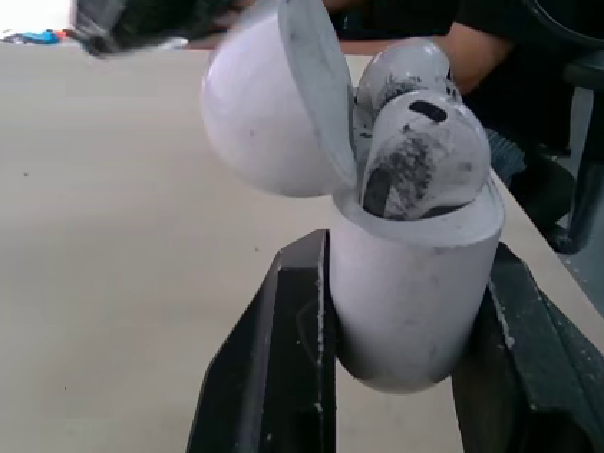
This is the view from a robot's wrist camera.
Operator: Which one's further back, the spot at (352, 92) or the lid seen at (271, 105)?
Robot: spot at (352, 92)
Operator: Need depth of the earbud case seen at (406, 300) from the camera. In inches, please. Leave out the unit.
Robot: 2.5
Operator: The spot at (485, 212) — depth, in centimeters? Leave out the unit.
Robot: 6.3
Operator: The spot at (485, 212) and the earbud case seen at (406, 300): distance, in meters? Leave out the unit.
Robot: 0.013
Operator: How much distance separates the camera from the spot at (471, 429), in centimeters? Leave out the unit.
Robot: 7.3
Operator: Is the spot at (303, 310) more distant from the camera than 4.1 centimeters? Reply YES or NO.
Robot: YES
